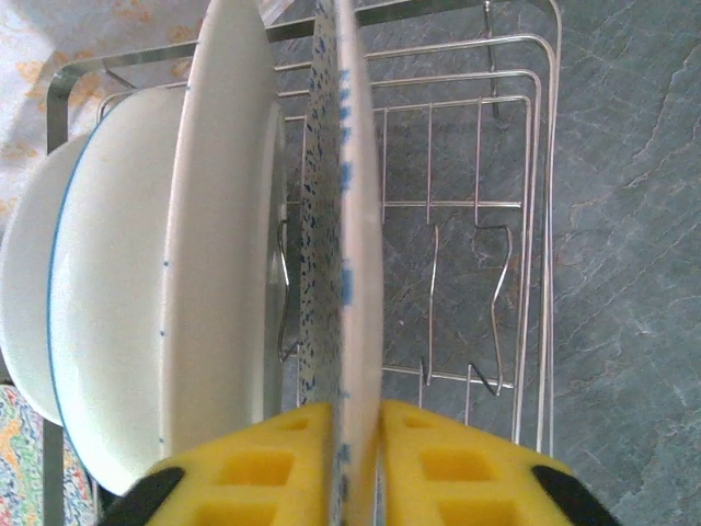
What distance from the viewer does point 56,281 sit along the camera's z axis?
0.135 m

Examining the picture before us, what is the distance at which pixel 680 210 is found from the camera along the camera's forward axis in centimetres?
24.3

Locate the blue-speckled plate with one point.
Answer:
[346, 218]

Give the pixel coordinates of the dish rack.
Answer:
(546,218)

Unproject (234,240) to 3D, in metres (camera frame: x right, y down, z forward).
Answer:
(-0.029, -0.005, 0.103)

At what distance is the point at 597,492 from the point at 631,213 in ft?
0.568

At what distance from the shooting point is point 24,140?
31.5 centimetres

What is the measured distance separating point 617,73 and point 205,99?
25.9 centimetres

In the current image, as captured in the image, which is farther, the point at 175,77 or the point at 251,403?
the point at 175,77

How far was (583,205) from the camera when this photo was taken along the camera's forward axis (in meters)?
0.262

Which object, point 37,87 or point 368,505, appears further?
point 37,87

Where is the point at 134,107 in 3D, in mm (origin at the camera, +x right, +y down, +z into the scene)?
(-89, -61, 172)

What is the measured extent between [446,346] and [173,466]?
250mm

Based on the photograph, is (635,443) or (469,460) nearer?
(469,460)

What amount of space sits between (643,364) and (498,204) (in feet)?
0.420

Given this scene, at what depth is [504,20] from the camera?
0.275 m

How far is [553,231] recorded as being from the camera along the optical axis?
26.8 cm

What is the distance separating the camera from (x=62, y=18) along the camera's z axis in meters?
0.256

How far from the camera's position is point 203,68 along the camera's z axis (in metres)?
0.092
